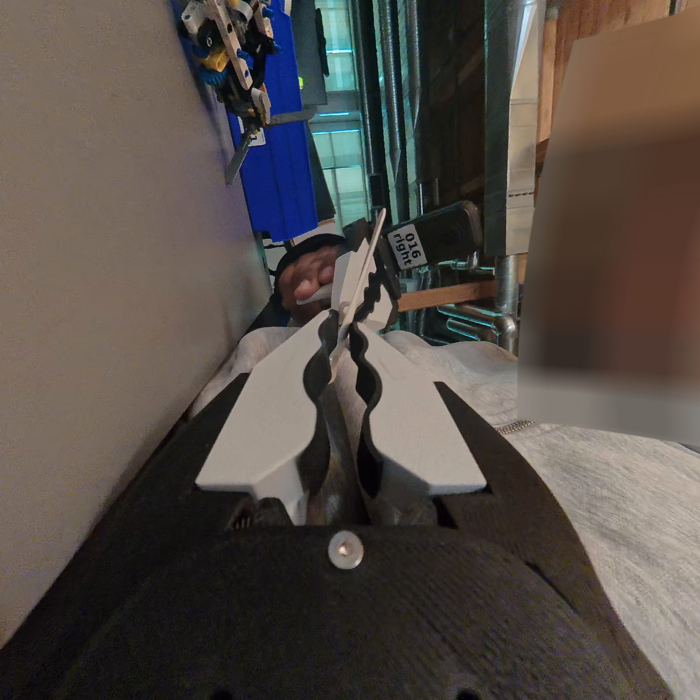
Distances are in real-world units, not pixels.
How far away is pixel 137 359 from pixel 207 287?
3.83 inches

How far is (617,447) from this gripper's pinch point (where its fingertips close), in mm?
200

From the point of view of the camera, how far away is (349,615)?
43 millimetres

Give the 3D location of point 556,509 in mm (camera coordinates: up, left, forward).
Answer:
(-33, -43, 60)

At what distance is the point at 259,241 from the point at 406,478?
55.9 cm

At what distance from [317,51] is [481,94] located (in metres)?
3.475

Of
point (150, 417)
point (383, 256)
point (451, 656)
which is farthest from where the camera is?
point (383, 256)

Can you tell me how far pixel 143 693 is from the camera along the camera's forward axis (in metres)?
0.037

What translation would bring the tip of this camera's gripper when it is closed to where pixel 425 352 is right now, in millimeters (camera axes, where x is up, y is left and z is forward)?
(-16, -72, 126)

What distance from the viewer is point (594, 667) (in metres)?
0.039

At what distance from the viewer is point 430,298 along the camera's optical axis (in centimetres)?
311.4

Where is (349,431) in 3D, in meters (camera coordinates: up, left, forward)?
(-0.041, 0.000, 0.148)

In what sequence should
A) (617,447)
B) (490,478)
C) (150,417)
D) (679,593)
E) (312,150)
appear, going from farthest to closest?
1. (312,150)
2. (617,447)
3. (679,593)
4. (150,417)
5. (490,478)

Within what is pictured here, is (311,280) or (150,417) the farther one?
(311,280)

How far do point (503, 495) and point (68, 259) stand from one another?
11.2cm

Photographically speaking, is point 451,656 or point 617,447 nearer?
point 451,656

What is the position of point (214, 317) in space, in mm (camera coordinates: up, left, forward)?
(20, 83, 179)

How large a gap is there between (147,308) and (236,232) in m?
0.240

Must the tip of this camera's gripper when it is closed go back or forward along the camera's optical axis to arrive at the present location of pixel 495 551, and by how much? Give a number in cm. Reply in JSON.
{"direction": "back", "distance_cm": 10.2}

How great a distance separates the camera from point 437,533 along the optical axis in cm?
5.2

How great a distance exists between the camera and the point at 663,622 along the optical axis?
113 mm

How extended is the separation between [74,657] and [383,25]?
663.4 cm

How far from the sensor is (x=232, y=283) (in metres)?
0.251

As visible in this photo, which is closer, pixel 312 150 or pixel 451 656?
pixel 451 656

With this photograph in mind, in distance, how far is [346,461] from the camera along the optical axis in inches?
5.39

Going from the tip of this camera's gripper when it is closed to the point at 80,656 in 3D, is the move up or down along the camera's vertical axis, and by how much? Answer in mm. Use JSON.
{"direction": "down", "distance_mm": 56}

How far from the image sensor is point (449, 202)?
162.13 inches
